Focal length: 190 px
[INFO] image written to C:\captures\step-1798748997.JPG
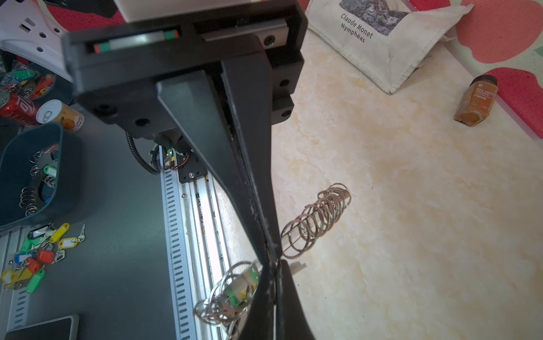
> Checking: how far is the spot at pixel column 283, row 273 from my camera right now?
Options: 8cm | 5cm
8cm
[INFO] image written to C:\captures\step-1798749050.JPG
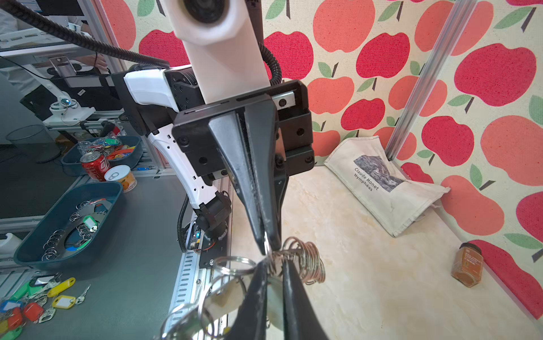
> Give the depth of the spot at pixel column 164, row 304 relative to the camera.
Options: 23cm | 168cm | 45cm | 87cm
45cm
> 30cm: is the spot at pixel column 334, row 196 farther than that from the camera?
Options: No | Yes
Yes
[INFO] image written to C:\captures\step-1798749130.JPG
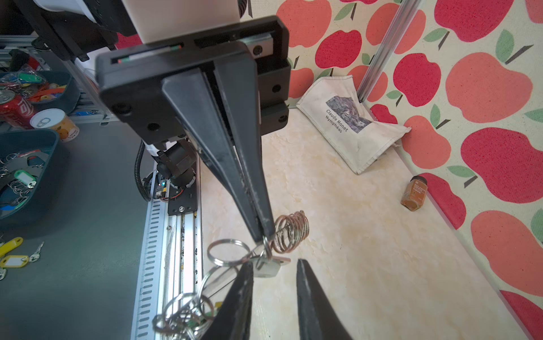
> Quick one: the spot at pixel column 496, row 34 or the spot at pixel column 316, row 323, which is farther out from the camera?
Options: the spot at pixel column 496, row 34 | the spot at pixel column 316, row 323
the spot at pixel column 496, row 34
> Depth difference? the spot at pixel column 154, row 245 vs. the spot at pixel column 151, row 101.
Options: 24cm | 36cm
36cm
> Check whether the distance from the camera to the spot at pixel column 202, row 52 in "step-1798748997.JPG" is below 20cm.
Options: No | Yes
Yes
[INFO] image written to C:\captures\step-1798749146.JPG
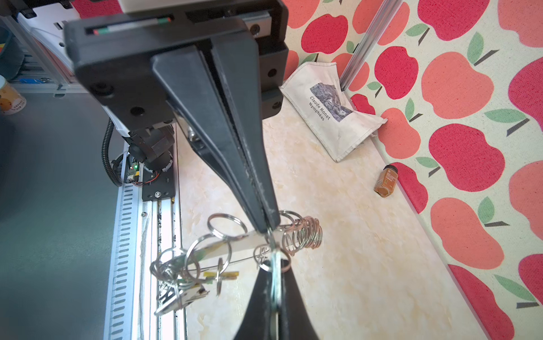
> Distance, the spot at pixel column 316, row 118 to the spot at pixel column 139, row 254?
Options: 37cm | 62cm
62cm
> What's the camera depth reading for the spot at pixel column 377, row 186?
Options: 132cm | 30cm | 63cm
63cm
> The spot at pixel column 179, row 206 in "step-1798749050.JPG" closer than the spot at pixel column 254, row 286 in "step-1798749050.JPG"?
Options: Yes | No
No
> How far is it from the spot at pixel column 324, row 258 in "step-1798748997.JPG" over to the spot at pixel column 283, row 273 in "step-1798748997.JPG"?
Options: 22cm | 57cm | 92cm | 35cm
35cm
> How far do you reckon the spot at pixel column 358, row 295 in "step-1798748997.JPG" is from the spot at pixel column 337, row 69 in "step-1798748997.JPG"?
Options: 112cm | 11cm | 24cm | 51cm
51cm
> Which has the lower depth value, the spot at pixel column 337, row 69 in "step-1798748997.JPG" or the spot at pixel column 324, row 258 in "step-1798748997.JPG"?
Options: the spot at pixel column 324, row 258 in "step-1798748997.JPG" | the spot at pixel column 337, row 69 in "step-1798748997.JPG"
the spot at pixel column 324, row 258 in "step-1798748997.JPG"
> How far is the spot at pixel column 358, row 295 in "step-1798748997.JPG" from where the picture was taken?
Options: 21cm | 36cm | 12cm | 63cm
36cm
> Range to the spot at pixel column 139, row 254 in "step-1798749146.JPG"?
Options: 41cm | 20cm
41cm
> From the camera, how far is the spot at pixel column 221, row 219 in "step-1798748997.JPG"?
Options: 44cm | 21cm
44cm
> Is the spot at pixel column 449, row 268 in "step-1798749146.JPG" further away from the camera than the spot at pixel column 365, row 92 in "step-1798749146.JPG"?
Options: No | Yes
No
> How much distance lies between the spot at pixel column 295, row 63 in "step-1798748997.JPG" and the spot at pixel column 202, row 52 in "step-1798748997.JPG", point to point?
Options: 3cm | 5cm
5cm
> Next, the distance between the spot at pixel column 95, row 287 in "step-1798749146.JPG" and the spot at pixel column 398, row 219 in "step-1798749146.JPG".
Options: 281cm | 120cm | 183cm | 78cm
78cm
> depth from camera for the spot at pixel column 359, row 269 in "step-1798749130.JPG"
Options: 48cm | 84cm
48cm
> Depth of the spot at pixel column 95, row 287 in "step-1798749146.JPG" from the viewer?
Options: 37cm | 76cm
37cm
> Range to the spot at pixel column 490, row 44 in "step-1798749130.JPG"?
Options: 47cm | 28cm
47cm
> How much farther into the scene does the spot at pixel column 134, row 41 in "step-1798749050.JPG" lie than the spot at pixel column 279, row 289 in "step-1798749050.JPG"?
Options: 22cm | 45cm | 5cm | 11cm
45cm
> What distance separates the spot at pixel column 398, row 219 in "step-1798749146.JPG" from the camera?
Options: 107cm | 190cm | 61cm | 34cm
61cm
